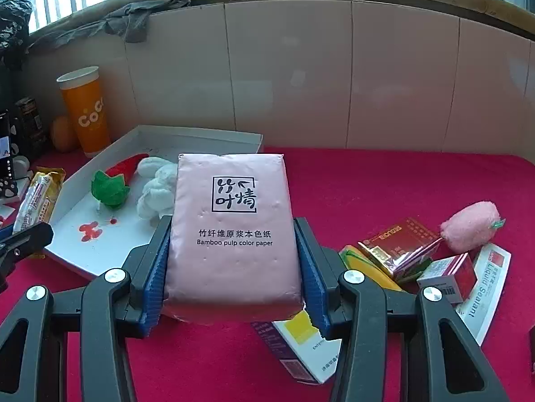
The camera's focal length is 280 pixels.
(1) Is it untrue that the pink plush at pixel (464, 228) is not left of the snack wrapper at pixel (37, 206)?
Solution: no
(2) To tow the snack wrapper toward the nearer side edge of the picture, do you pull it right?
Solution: no
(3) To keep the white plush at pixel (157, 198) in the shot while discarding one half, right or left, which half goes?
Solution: right
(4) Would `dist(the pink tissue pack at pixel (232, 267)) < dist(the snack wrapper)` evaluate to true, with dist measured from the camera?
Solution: yes
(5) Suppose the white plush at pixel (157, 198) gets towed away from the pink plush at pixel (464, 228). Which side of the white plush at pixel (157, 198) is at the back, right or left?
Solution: right
